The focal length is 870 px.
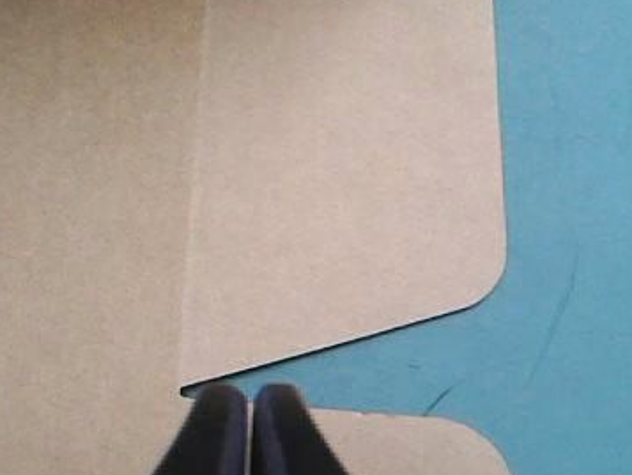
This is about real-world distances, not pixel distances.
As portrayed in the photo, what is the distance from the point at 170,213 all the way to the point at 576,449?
13.7 cm

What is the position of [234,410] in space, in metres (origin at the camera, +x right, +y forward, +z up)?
(-0.010, 0.108, -0.021)

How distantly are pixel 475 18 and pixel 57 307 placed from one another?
166 millimetres

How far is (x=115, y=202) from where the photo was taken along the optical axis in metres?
0.278

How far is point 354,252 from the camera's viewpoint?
0.889 ft

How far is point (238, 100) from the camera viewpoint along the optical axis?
0.948ft

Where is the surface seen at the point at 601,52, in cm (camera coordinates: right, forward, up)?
(9.1, 29.2, 6.0)

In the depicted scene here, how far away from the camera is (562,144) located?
0.925 ft

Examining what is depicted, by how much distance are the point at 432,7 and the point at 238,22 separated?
6.6cm

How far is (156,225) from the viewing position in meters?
0.275

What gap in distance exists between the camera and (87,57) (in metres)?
0.295

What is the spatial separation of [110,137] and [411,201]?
0.330ft

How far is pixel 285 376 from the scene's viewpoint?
26.1 centimetres

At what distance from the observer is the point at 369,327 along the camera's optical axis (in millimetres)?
263

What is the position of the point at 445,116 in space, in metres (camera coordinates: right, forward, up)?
(0.041, 0.286, 0.039)

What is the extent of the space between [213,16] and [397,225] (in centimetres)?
9.8

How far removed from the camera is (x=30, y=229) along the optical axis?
0.903 ft

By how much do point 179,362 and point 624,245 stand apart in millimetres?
137
